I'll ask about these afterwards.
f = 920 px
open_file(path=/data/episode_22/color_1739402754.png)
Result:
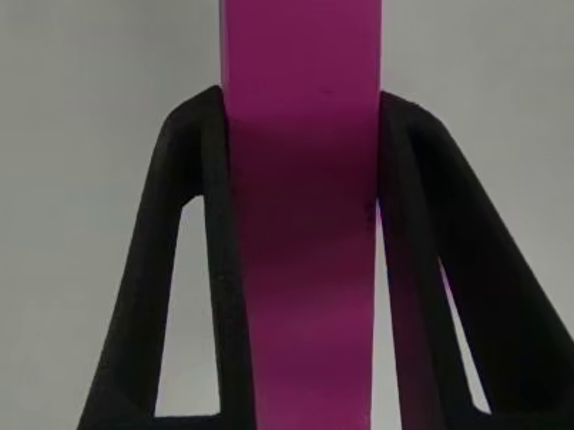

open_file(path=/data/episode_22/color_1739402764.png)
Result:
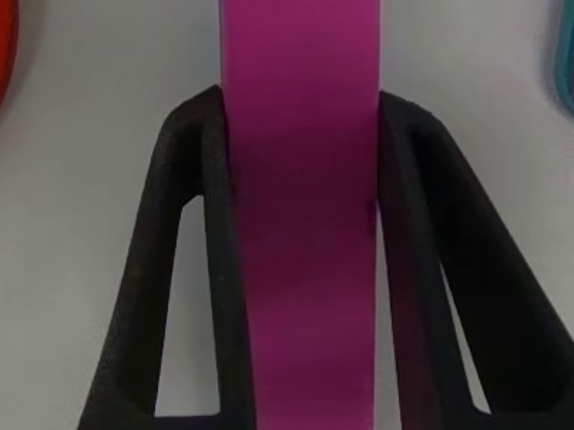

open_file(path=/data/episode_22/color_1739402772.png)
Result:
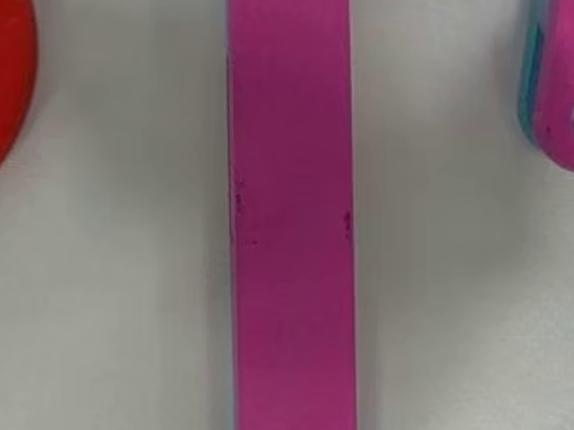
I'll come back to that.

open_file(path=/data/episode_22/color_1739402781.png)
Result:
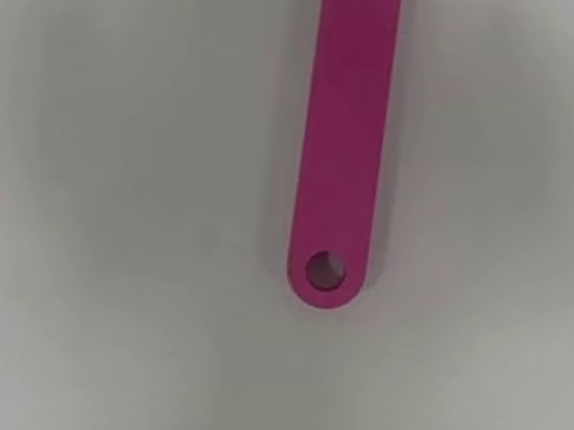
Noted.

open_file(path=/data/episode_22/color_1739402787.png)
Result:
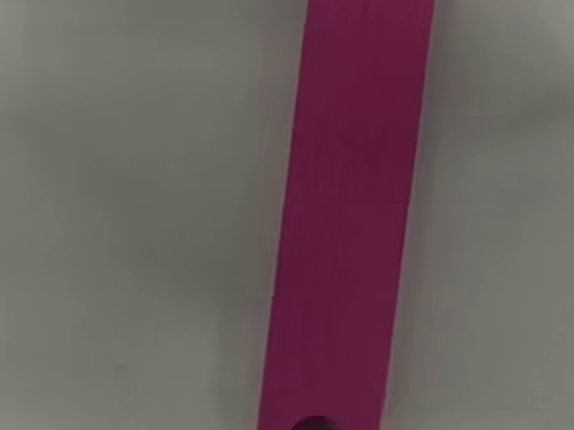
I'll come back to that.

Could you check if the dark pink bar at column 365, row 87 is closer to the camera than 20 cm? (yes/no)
yes
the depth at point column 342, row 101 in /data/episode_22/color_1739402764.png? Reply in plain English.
From where the picture was taken, point column 342, row 101 in /data/episode_22/color_1739402764.png is about 11.7 cm away.
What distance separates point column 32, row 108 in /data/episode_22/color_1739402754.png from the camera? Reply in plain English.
From the lens, point column 32, row 108 in /data/episode_22/color_1739402754.png is about 20.0 cm away.
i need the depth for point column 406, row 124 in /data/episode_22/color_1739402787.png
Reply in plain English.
Relative to the camera, point column 406, row 124 in /data/episode_22/color_1739402787.png sits at a depth of 13.1 cm.
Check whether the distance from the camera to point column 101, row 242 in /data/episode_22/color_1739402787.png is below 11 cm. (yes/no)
no
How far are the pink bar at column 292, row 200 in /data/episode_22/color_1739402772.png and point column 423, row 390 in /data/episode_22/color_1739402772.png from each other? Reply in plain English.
A straight line from the pink bar at column 292, row 200 in /data/episode_22/color_1739402772.png to point column 423, row 390 in /data/episode_22/color_1739402772.png would be 4.4 cm long.
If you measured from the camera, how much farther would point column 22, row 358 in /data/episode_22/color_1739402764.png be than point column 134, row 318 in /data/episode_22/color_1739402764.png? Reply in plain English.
From the viewpoint, point column 22, row 358 in /data/episode_22/color_1739402764.png is farther than point column 134, row 318 in /data/episode_22/color_1739402764.png by approximately 4.6 cm.
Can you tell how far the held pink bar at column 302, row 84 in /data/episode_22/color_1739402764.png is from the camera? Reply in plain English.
From the lens, the held pink bar at column 302, row 84 in /data/episode_22/color_1739402764.png is about 11.6 cm away.
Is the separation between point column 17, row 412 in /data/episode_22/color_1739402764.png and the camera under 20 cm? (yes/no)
yes
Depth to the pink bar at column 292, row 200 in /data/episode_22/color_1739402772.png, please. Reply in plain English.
Along the camera's viewing axis, the pink bar at column 292, row 200 in /data/episode_22/color_1739402772.png is 14.9 cm out.
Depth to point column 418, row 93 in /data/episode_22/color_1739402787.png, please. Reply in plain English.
The depth of point column 418, row 93 in /data/episode_22/color_1739402787.png is 13.0 cm.
